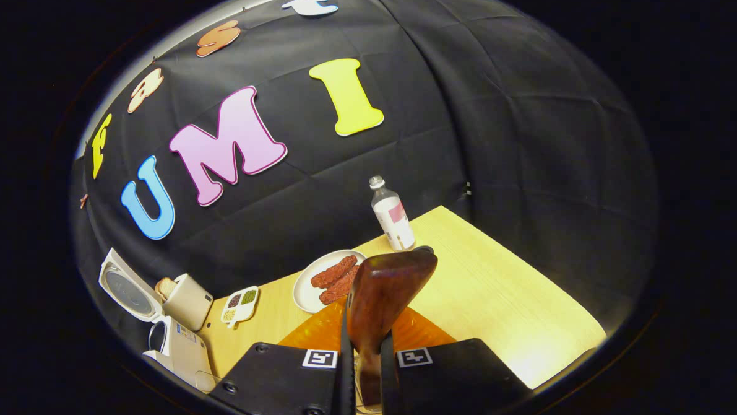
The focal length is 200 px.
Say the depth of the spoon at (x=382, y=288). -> approx. 6.5 centimetres
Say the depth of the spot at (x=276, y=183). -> approx. 54.8 centimetres
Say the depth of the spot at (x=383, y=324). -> approx. 7.1 centimetres
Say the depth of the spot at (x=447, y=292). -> approx. 30.0 centimetres
